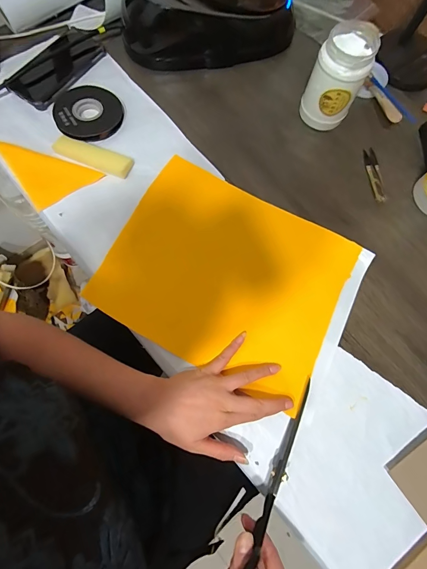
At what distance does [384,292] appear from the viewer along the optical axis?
446mm

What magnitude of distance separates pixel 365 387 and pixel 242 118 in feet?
1.535

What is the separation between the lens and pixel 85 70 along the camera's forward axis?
530 mm

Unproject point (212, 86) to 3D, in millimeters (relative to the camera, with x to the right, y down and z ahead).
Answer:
(-2, -347, 540)

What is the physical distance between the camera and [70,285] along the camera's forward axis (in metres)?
1.123

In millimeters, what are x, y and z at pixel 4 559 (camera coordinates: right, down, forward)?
(-126, 165, 184)

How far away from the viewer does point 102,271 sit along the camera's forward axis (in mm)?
434

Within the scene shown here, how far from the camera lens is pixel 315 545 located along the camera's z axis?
0.362m

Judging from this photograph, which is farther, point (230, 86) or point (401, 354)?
point (230, 86)

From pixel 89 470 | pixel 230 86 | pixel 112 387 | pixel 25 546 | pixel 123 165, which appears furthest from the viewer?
pixel 230 86

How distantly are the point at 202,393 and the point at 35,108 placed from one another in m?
0.525

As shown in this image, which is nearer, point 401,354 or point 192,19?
point 401,354

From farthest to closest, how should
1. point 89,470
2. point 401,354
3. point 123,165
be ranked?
point 123,165 → point 401,354 → point 89,470

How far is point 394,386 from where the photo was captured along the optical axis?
0.411 metres

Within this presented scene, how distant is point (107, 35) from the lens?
1.804 ft

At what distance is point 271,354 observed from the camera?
41.9 centimetres

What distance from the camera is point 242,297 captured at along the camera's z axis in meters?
0.440

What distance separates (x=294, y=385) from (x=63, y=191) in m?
0.447

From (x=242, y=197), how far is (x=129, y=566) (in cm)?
43.4

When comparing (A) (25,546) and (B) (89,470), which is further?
(B) (89,470)

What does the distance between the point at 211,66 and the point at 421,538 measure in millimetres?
755

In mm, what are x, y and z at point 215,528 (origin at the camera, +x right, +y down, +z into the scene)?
(4, 363, 457)

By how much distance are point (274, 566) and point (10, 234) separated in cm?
107.3
